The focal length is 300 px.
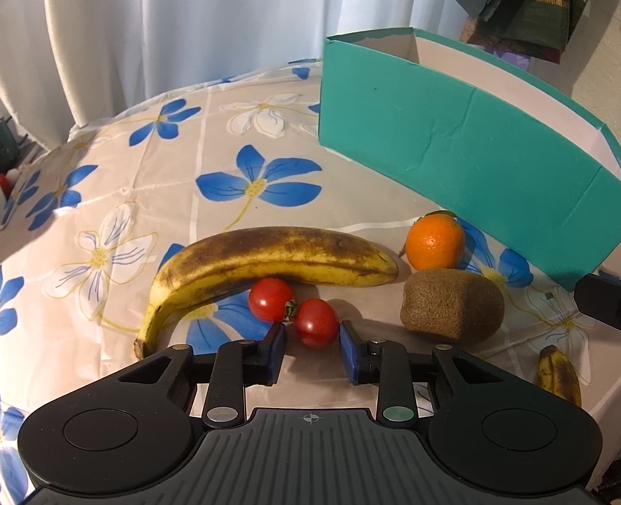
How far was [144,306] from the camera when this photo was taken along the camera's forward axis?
179mm

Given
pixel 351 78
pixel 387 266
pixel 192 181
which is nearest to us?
pixel 387 266

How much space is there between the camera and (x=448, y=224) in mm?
176

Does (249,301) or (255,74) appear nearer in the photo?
(249,301)

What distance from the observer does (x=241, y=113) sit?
32.7 cm

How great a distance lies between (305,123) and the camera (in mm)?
307

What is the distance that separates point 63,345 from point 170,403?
17.6 cm

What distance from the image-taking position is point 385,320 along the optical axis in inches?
7.04

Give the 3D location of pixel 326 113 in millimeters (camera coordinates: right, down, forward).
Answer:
(14, -128, 255)

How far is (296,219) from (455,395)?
0.595 feet

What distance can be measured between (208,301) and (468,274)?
16.3cm

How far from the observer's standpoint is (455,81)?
0.161m

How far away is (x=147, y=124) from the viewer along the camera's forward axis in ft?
1.066

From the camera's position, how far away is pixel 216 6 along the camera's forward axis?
335mm

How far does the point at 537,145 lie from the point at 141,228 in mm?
306

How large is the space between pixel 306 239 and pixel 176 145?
8.48 inches

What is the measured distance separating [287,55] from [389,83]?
1.222 feet

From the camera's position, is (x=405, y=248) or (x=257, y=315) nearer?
(x=257, y=315)

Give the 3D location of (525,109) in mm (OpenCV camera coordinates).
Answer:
(277, -184, 278)

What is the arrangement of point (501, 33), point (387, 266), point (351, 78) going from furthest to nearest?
point (501, 33)
point (351, 78)
point (387, 266)

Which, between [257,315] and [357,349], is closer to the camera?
[357,349]

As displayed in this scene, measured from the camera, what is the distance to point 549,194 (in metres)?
0.162

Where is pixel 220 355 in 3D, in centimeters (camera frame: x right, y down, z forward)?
(-2.9, 3.3, 8.8)
